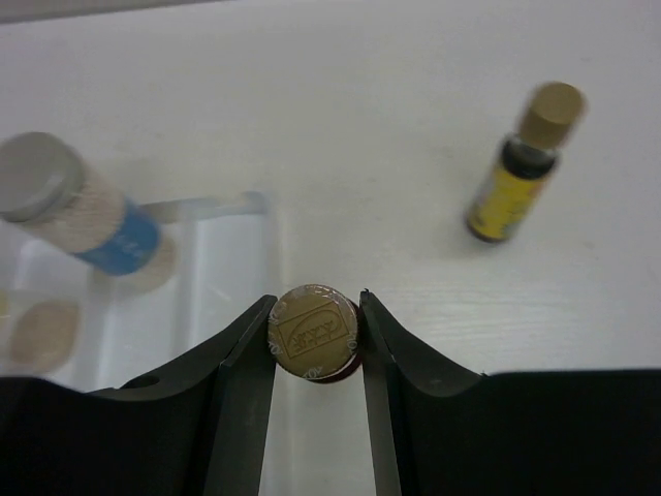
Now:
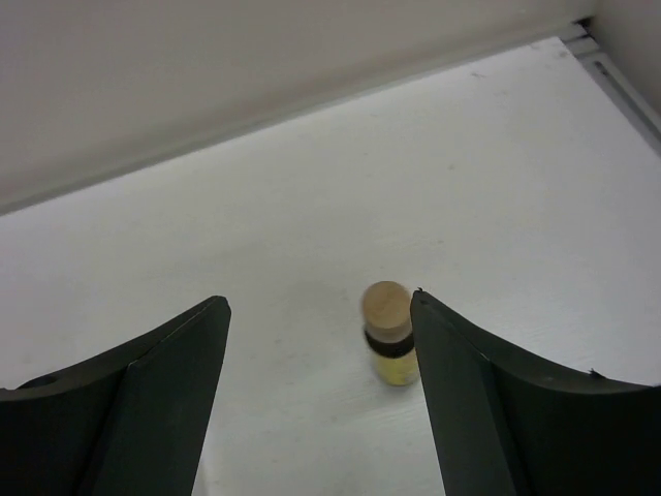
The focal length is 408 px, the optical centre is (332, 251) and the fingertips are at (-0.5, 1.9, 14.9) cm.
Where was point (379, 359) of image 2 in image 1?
[499, 184]
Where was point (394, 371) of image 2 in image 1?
[504, 207]
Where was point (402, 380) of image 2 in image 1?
[500, 230]
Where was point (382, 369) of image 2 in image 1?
[490, 205]
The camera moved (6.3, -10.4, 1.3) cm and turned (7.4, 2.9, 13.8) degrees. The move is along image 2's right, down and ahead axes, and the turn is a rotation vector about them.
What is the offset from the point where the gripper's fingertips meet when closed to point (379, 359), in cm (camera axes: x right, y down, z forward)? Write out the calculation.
Match in image 1: (499, 184)
Lens distortion: small
With the camera's turn undone = (499, 184) rotated by (-7.4, -2.9, -13.8) degrees = (459, 204)
Parallax in y = 204 − 359 = -155 px
Pixels from centre = 204 − 251 = -47 px
Depth = (focal length × move down − pixels from centre × move ahead) ÷ parallax = (408 × (-10.4) − (-47) × 1.3) ÷ (-155) = (-4243.2 − (-61.1)) ÷ (-155) = -4182.1 ÷ (-155) = 27.0 cm
Right of the camera = (x − centre x) × depth ÷ focal length = (379 − 332) × 27.0 ÷ 408 = 3.1 cm
Down from the camera = (y − centre y) × depth ÷ focal length = (359 − 251) × 27.0 ÷ 408 = 7.1 cm
Offset = (right, down, depth) − fingertips = (3.1, 7.1, 27.0) − (-0.5, 1.9, 14.9) = (3.6, 5.2, 12.1) cm
Between the fingers? no
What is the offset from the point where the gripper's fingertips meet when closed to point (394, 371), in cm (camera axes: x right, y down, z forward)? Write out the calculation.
Match in image 1: (504, 207)
Lens distortion: small
With the camera's turn undone = (504, 207) rotated by (-7.4, -2.9, -13.8) degrees = (470, 224)
Parallax in y = 224 − 371 = -147 px
Pixels from centre = 224 − 251 = -27 px
Depth = (focal length × move down − pixels from centre × move ahead) ÷ parallax = (408 × (-10.4) − (-27) × 1.3) ÷ (-147) = (-4243.2 − (-35.1)) ÷ (-147) = -4208.1 ÷ (-147) = 28.6 cm
Right of the camera = (x − centre x) × depth ÷ focal length = (394 − 332) × 28.6 ÷ 408 = 4.3 cm
Down from the camera = (y − centre y) × depth ÷ focal length = (371 − 251) × 28.6 ÷ 408 = 8.4 cm
Offset = (right, down, depth) − fingertips = (4.3, 8.4, 28.6) − (-0.5, 1.9, 14.9) = (4.8, 6.5, 13.7) cm
Between the fingers? no
